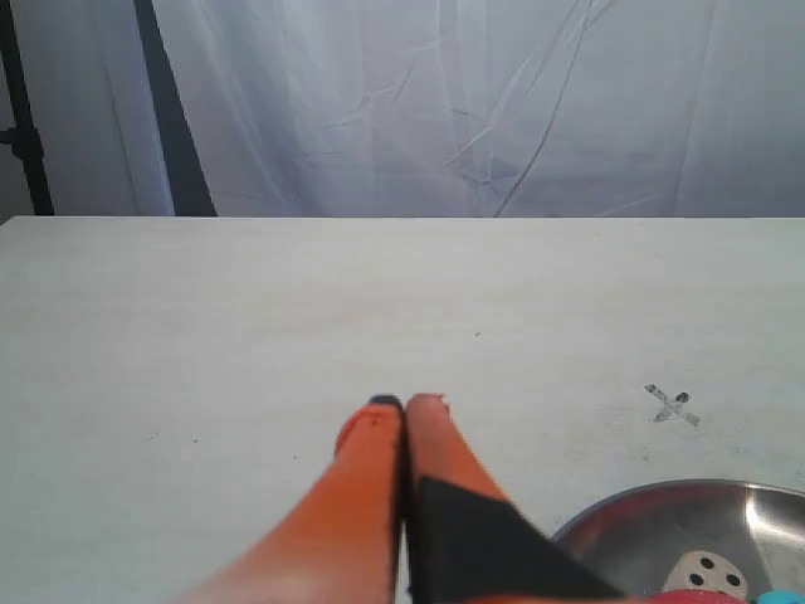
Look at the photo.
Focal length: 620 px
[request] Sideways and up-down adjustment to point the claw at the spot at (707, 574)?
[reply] 131 mm to the right, then 145 mm down
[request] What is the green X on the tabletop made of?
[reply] The X on the tabletop is dark grey or black, not green, and its material isn't clear.
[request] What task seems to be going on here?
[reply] Possibly picking or placing small objects
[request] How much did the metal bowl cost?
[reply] Can't tell from the photo
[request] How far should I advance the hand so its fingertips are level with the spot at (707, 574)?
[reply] about 107 mm
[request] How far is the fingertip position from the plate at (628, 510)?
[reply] about 253 mm
